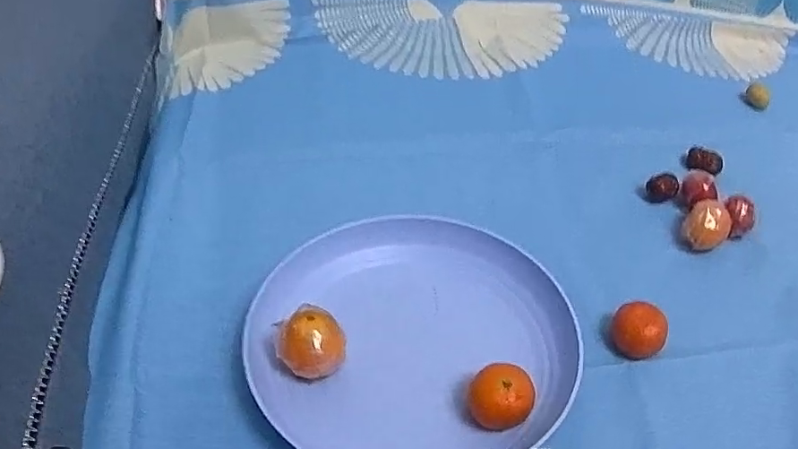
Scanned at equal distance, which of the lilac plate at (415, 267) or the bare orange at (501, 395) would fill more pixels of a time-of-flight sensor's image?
the lilac plate
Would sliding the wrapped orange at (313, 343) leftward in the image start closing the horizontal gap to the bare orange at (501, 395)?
no
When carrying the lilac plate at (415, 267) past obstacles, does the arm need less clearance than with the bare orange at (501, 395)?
no
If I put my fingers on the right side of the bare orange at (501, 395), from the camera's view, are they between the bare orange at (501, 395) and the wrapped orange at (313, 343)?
no
